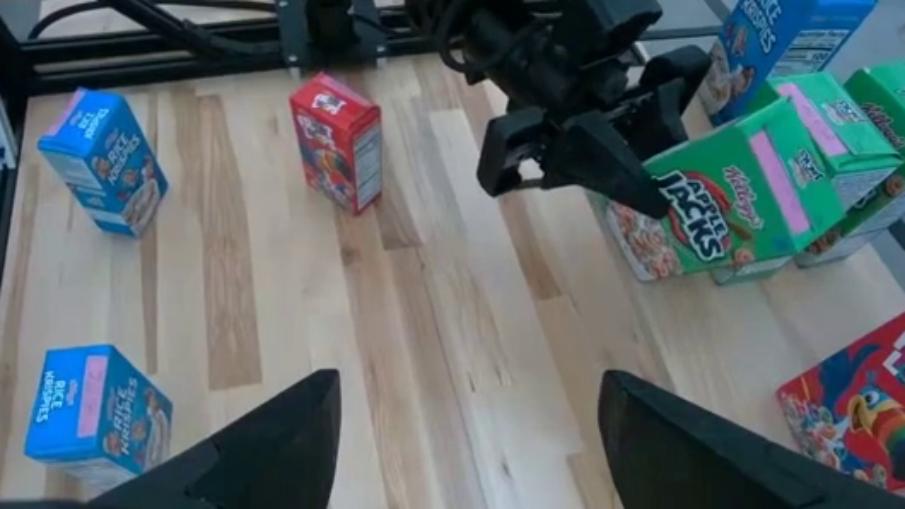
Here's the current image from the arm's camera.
[INFO] length of the red box @ (x=337, y=118): 135 millimetres
[INFO] nearer item, the blue box @ (x=788, y=26) vs the red box @ (x=337, y=118): the blue box
[INFO] the red box @ (x=337, y=118) → the green box @ (x=902, y=93) length: 392 millimetres
